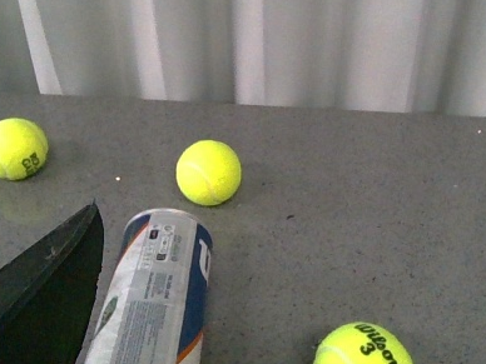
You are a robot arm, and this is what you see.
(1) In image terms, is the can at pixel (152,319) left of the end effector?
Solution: yes
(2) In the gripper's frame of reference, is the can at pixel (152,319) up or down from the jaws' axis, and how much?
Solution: 21.7 cm down
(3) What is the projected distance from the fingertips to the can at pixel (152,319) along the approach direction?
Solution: about 14.1 cm
